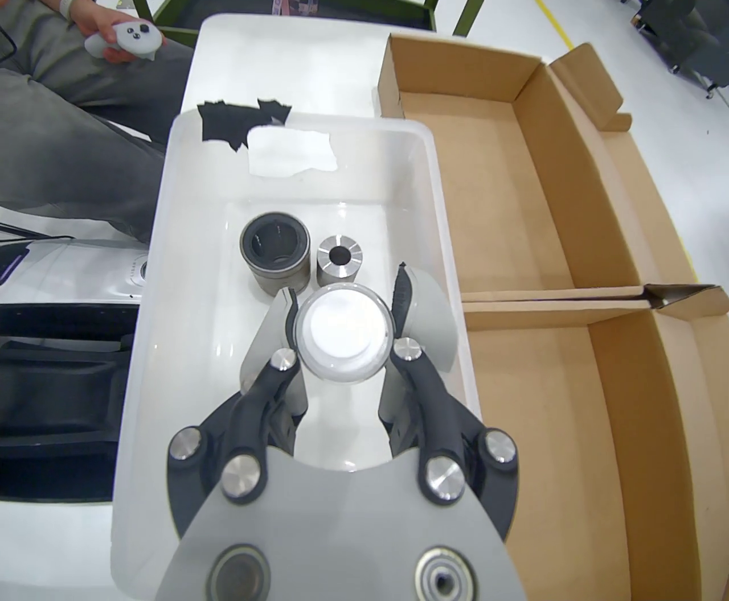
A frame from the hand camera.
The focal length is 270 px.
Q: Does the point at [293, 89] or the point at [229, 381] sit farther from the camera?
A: the point at [293, 89]
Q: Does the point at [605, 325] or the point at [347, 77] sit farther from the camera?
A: the point at [347, 77]
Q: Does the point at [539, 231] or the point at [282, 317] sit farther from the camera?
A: the point at [539, 231]
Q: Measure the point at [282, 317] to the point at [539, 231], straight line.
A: 340 millimeters
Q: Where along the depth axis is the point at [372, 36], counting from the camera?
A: 399 millimeters
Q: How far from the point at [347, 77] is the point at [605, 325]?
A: 439 millimeters
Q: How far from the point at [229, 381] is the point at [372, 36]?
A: 514 millimeters
